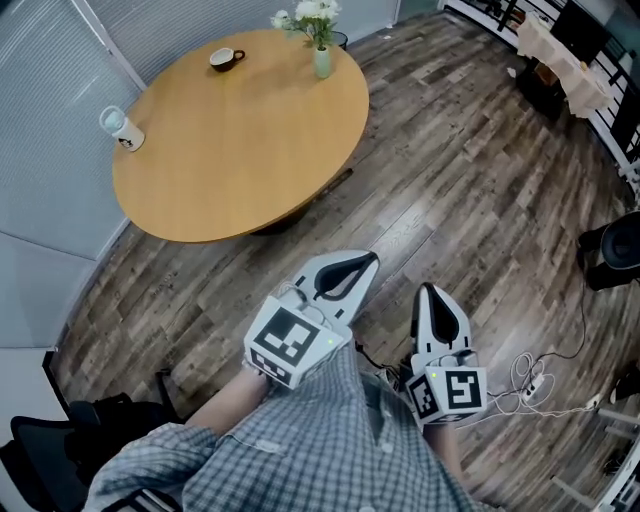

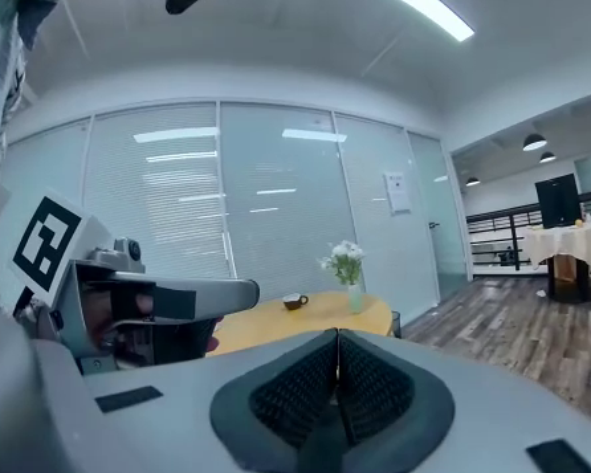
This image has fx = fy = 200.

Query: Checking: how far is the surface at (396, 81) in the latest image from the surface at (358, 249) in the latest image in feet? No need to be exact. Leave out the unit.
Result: 10
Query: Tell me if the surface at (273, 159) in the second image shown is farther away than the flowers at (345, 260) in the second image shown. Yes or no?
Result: yes
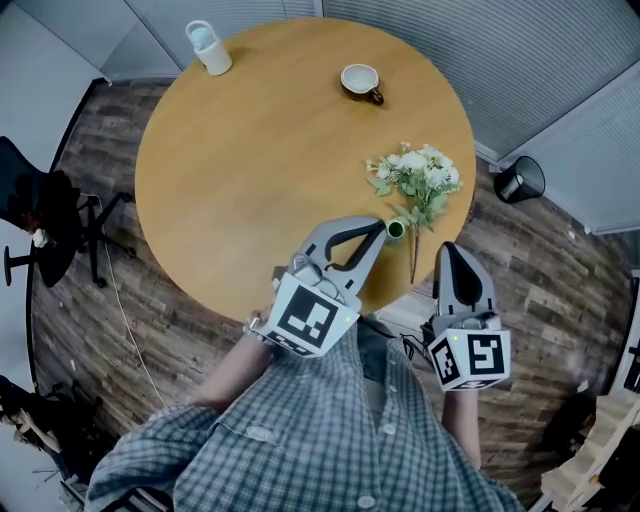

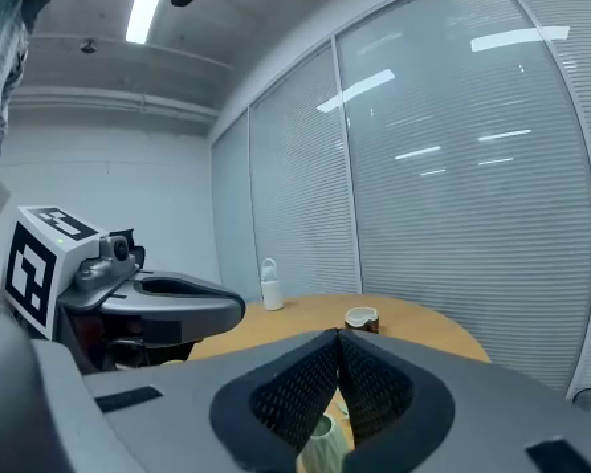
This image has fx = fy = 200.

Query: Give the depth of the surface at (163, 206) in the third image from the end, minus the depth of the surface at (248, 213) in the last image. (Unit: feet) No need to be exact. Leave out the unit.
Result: -2
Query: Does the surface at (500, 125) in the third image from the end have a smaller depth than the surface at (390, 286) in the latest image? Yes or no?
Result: no
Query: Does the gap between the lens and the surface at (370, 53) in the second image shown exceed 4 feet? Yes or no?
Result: yes
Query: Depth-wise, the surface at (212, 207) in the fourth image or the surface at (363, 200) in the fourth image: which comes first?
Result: surface at (363, 200) in the fourth image
